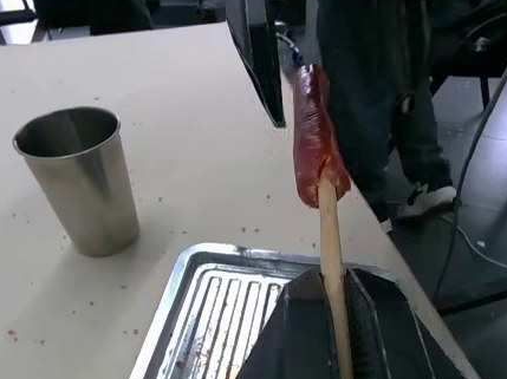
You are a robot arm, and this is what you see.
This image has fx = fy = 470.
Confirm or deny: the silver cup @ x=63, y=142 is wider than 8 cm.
no
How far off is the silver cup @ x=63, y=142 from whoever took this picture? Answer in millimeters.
302 mm
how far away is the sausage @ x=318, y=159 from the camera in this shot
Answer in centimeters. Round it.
13 cm
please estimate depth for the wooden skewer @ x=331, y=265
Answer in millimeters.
97 mm
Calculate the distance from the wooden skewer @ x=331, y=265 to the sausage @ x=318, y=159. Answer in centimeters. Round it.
4 cm
